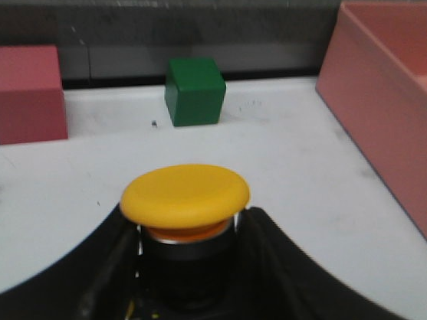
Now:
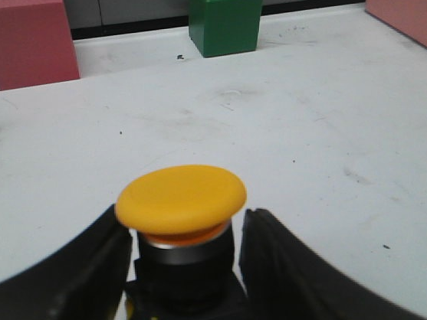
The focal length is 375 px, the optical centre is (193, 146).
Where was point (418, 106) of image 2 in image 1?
[329, 199]
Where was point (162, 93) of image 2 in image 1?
[135, 162]
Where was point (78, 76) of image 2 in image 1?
[66, 137]
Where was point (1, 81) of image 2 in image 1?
[1, 137]
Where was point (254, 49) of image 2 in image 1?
[217, 123]
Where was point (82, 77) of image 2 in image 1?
[70, 138]
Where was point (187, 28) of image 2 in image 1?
[163, 91]
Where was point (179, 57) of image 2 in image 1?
[153, 123]
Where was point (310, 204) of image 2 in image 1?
hidden
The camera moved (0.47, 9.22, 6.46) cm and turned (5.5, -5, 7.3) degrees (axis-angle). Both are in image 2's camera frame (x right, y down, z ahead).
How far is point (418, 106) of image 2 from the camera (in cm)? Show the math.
Same point in image 1: (329, 199)
Lens distortion: small
Corrected for the turn = (329, 199) rotated by (-5.5, 5, -7.3) degrees = (378, 218)
Parallax in y = 218 − 106 = 112 px
Pixels from centre = 218 − 146 = 72 px
Depth = (focal length × move down − pixels from centre × move ahead) / parallax = (375 × 9.22 − 72 × 6.46) / 112 = (3457.5 − 465.12) / 112 = 2992.38 / 112 = 26.7 cm
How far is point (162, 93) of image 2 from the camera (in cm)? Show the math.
Same point in image 1: (135, 162)
Lens distortion: small
Corrected for the turn = (135, 162) rotated by (-5.5, 5, -7.3) degrees = (172, 203)
Parallax in y = 203 − 93 = 110 px
Pixels from centre = 203 − 146 = 57 px
Depth = (focal length × move down − pixels from centre × move ahead) / parallax = (375 × 9.22 − 57 × 6.46) / 110 = (3457.5 − 368.22) / 110 = 3089.28 / 110 = 28.1 cm
